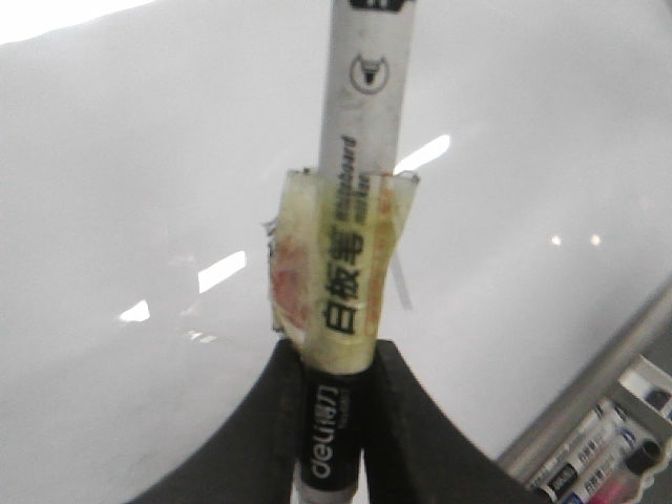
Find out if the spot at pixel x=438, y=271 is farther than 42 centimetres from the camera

No

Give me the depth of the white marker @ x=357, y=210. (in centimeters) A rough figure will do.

10 centimetres

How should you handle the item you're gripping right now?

Hold the marker firmly but gently around its barrel so that it doesn't slip or twist.

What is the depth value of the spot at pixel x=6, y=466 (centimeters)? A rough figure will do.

21 centimetres

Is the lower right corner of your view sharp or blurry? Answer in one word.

Blurry

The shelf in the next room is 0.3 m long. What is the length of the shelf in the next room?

The shelf in the next room is 0.3 m long.

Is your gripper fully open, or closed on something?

Closed on something

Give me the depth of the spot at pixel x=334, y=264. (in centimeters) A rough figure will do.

10 centimetres

